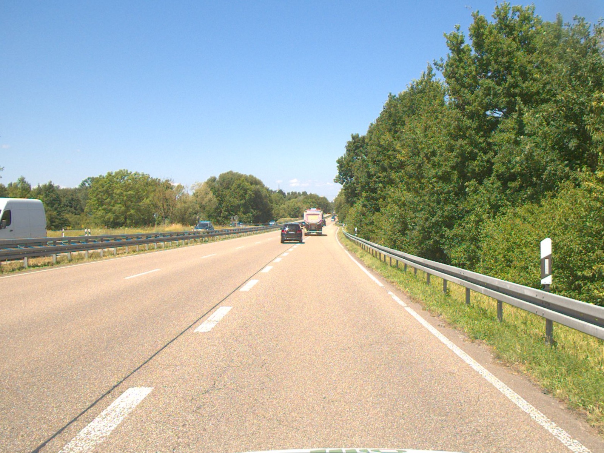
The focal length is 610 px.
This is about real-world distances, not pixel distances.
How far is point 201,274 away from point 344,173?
6115cm

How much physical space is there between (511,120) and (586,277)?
890 cm

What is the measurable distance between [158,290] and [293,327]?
6.39m

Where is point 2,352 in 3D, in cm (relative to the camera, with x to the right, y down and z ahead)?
(-363, 145, 756)

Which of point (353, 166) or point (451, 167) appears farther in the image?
point (353, 166)

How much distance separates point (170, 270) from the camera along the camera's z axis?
21259 millimetres

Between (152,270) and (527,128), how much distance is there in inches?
520

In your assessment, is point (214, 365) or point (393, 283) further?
point (393, 283)

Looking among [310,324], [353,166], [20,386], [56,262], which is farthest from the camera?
[353,166]

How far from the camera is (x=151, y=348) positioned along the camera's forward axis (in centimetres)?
781

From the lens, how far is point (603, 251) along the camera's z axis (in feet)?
30.1

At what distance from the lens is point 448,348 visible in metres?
7.76

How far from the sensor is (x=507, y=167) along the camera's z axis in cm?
1933

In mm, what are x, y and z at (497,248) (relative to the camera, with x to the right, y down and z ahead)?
(5436, 574, 16767)

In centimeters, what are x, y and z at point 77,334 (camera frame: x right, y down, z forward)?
(-317, 146, 875)

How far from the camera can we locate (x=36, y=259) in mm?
25345

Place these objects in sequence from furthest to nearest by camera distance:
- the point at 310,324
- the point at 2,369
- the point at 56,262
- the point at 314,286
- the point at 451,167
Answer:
the point at 56,262 → the point at 451,167 → the point at 314,286 → the point at 310,324 → the point at 2,369

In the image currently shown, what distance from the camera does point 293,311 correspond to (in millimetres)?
11318

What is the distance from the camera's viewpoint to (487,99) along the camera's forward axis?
70.4ft

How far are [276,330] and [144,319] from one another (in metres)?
2.45

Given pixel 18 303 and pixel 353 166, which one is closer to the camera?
pixel 18 303

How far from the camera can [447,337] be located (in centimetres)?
860

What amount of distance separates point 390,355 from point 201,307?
16.9ft
